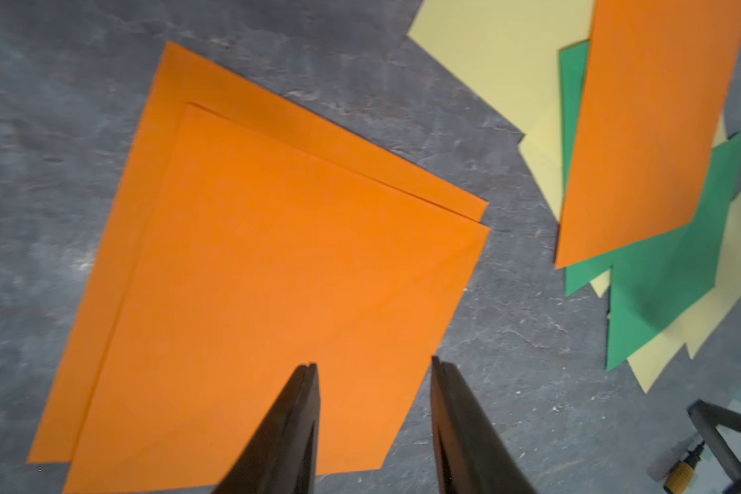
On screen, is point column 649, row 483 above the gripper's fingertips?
no
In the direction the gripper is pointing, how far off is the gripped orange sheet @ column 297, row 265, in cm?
approx. 8.1 cm
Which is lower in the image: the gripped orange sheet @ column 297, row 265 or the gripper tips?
the gripper tips
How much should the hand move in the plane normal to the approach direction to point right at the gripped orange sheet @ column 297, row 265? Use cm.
3.8 cm left and 2.1 cm down
